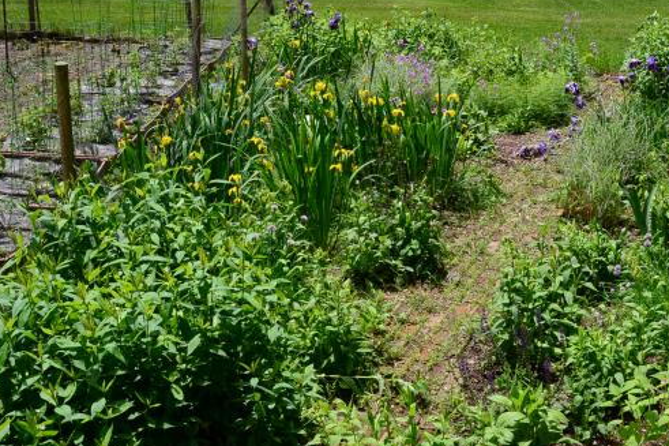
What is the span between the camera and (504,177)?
6.42 metres

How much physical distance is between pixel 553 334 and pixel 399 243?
1.32 meters

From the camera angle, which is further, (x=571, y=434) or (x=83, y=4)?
(x=83, y=4)

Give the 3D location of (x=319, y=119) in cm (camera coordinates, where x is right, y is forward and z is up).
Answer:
(-8, 557, 61)

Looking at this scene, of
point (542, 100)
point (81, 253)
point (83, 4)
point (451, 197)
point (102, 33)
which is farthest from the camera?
point (83, 4)

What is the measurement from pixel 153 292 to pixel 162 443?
1.74ft

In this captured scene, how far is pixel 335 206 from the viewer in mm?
5457

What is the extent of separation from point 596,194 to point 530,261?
4.41 ft

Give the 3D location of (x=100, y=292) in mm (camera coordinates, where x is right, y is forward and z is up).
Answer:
(-821, 3410, -245)

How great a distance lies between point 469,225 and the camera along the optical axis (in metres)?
5.74

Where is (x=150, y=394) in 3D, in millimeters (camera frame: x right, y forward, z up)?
(-609, 3216, -572)

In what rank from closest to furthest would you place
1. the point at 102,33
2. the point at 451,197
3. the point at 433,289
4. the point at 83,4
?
the point at 433,289 < the point at 451,197 < the point at 102,33 < the point at 83,4

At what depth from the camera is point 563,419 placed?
11.0 feet

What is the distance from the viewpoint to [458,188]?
235 inches

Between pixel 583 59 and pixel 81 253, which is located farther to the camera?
pixel 583 59

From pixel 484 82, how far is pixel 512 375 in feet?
15.0

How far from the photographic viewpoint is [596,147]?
5.73 meters

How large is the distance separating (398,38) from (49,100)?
293cm

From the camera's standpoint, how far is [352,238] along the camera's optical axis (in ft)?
16.6

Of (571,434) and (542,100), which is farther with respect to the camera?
(542,100)

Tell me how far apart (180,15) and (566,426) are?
8.72m

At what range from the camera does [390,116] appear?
19.5ft

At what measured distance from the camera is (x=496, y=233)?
5598 mm
